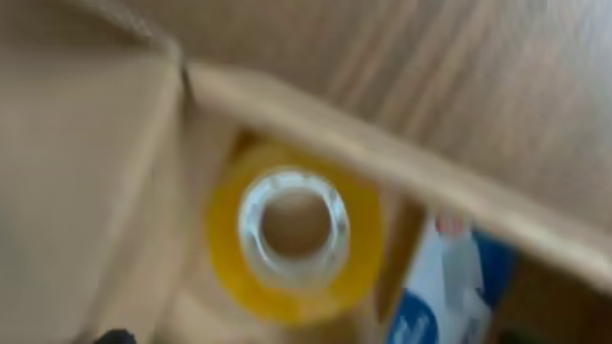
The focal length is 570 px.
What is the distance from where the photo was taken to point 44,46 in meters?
0.09

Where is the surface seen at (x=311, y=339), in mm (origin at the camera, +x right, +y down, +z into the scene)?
(2, 57, 197)

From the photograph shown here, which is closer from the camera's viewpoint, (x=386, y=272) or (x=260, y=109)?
(x=260, y=109)

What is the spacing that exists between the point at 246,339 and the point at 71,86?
13.2 cm

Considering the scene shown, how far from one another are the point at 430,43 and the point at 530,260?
0.08 meters

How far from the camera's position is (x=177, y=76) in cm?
8.6

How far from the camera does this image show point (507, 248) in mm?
171

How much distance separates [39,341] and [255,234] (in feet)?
0.29

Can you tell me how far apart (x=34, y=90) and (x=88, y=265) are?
29mm

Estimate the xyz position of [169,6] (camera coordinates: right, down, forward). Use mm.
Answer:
(-44, -53, 183)

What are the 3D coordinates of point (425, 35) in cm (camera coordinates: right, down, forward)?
(3.8, -4.4, 18.0)

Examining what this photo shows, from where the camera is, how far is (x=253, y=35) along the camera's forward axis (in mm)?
183

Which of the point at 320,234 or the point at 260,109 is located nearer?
the point at 260,109

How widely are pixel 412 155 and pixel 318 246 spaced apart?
0.04 m

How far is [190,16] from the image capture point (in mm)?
183

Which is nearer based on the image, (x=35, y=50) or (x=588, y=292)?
(x=35, y=50)

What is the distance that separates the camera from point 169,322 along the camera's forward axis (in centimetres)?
19.9

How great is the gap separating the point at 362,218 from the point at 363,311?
3.8 centimetres

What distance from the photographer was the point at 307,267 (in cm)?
18.3

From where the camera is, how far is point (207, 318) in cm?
19.9

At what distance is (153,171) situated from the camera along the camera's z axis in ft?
0.31
